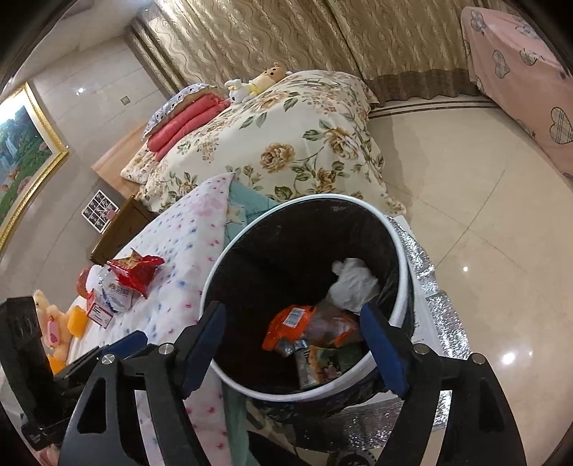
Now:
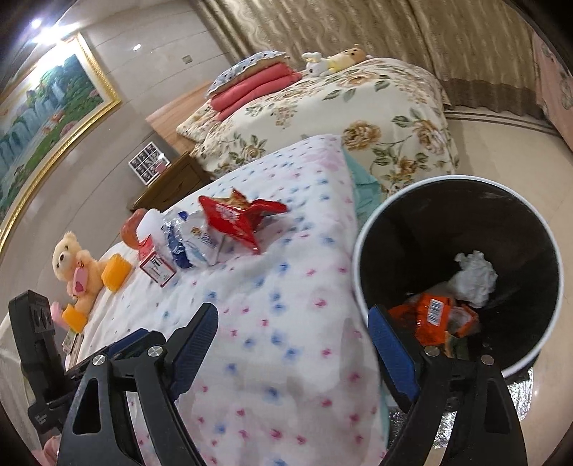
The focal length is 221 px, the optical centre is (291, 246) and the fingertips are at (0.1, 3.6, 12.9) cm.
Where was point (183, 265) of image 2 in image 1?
[114, 311]
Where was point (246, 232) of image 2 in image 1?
[136, 284]
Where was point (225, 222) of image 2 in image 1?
[125, 277]
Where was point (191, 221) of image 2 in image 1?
[108, 279]
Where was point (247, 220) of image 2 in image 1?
[134, 276]
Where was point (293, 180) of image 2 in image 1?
[177, 231]
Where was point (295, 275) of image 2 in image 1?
[162, 313]
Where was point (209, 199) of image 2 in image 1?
[114, 261]
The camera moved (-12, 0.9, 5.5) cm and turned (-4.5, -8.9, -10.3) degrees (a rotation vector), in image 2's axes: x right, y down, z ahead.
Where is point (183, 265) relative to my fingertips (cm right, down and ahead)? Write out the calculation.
In image 1: (114, 311)
Lens distortion: too large to triangulate
Estimated depth ≈ 25.6 cm
Right of the camera ≈ -13.7 cm
Down from the camera ≈ 2.5 cm
Offset = (right, down, depth) - fingertips = (-13.7, 2.5, 25.6) - (0.1, 3.6, 12.9) = (-13.8, -1.1, 12.7) cm
Between the fingers? no
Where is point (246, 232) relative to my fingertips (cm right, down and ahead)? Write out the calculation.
In image 1: (136, 284)
Lens distortion: too large to triangulate
Estimated depth ≈ 19.6 cm
Right of the camera = (x - centre x) · depth / focal length = (246 - 291) · 19.6 / 221 = -4.0 cm
Down from the camera = (y - centre y) · depth / focal length = (232 - 246) · 19.6 / 221 = -1.2 cm
Offset = (right, down, depth) - fingertips = (-4.0, -1.2, 19.6) - (0.1, 3.6, 12.9) = (-4.1, -4.8, 6.7) cm
Between the fingers? no
